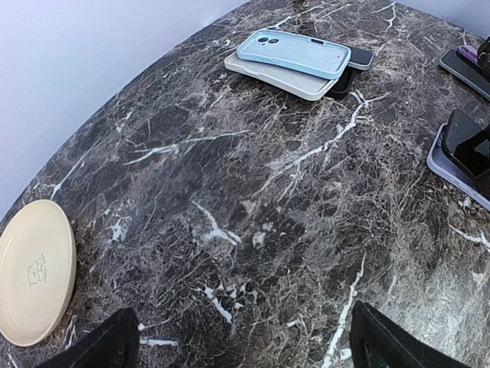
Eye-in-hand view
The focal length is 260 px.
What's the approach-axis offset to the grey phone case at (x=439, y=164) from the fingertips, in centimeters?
15.0 cm.
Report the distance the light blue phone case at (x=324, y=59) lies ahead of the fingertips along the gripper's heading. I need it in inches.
11.0 in.
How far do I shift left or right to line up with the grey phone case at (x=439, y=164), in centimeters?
20.9 cm right.
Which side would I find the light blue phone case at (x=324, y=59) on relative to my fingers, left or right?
Right.
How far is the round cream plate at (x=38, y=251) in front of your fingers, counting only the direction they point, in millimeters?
155 mm.
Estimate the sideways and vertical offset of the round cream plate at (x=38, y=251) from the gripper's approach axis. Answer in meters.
0.277 m left / 0.109 m down.
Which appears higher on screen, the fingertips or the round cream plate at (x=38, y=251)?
The round cream plate at (x=38, y=251).
